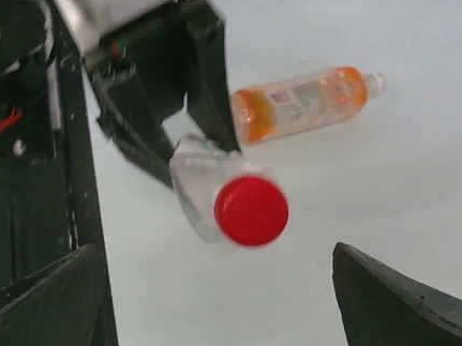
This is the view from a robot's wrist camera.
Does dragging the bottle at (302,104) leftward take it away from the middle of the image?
no

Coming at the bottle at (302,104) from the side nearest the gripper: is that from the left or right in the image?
left

